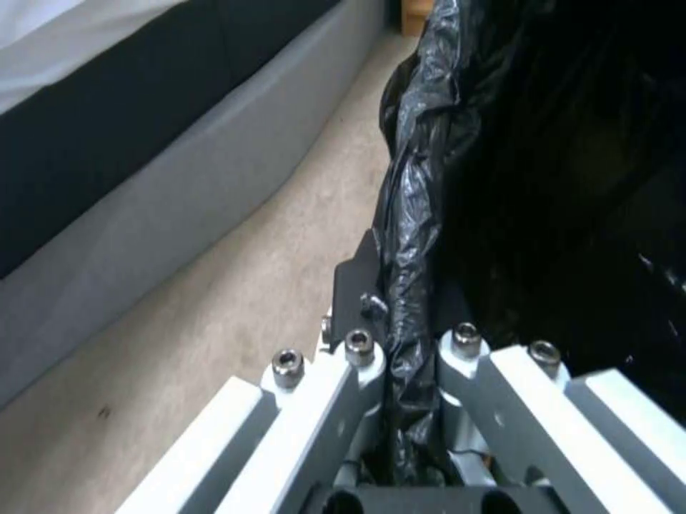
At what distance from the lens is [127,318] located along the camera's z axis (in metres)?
0.609

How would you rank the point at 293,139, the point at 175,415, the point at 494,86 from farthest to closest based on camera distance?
the point at 293,139
the point at 175,415
the point at 494,86

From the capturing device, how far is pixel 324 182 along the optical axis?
75.6 centimetres

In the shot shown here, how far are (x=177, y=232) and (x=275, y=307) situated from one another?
0.681 ft

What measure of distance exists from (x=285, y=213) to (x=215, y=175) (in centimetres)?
14.8

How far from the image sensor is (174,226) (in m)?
0.605

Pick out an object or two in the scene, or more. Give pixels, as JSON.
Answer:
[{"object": "bin", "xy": [501, 179]}]

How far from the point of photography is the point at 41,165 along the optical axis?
418 mm

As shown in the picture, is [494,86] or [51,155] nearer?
[494,86]

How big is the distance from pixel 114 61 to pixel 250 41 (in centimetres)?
25.1

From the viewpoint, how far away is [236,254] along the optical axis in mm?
666

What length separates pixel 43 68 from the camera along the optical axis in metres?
0.376

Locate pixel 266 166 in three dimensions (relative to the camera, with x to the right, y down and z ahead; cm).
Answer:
(-15.7, -14.2, 71.1)

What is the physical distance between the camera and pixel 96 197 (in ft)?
1.589

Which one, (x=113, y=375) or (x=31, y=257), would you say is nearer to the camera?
(x=31, y=257)

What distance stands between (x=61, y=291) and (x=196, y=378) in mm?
227

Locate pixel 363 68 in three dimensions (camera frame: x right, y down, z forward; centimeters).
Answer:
(5.9, -42.6, 103.9)

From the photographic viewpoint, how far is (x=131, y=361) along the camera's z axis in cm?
55.6
